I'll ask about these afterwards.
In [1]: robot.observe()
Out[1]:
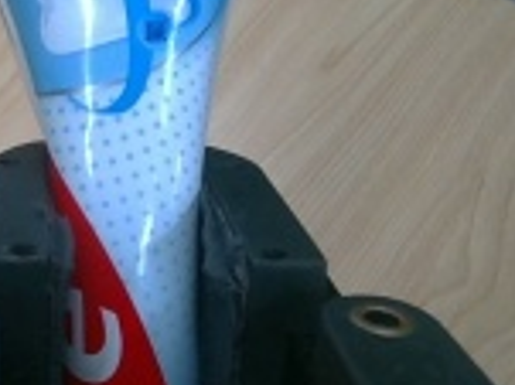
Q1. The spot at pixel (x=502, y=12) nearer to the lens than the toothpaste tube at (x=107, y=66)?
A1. no

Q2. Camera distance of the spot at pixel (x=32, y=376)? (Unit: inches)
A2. roughly 3 inches

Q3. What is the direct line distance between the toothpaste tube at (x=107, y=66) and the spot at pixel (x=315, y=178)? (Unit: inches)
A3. roughly 11 inches

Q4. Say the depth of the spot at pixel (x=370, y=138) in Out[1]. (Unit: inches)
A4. roughly 15 inches

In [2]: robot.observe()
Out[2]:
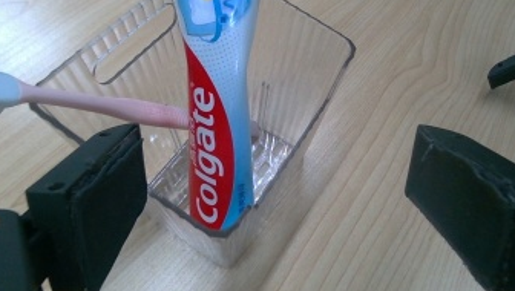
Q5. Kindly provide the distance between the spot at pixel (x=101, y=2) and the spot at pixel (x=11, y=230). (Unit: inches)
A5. roughly 12 inches

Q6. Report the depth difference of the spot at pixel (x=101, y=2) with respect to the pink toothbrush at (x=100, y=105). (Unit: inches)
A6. roughly 7 inches

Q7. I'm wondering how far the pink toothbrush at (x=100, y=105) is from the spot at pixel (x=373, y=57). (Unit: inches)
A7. roughly 9 inches

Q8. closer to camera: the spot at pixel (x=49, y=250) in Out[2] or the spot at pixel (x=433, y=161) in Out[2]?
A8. the spot at pixel (x=49, y=250) in Out[2]

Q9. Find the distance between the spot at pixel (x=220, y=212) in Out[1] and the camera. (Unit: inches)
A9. roughly 4 inches

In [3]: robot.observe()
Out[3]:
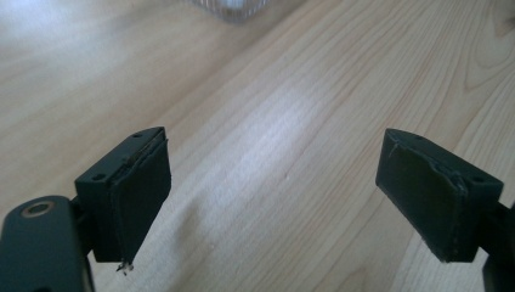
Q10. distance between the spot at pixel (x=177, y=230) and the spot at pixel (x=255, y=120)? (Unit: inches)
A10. roughly 3 inches

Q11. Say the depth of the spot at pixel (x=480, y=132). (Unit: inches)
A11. roughly 6 inches

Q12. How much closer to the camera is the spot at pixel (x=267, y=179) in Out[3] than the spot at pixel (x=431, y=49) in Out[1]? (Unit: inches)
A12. 11 inches

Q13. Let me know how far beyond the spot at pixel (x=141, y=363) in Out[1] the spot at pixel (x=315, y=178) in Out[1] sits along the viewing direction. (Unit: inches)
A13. roughly 11 inches

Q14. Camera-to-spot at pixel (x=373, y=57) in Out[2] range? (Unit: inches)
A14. roughly 12 inches

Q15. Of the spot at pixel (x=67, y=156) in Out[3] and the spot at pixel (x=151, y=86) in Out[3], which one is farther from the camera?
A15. the spot at pixel (x=151, y=86) in Out[3]

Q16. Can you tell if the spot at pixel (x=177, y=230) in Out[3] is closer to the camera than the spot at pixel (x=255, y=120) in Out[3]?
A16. yes

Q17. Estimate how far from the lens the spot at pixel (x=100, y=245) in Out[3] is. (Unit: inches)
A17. roughly 3 inches

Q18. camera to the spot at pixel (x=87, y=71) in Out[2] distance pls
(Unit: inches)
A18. roughly 6 inches

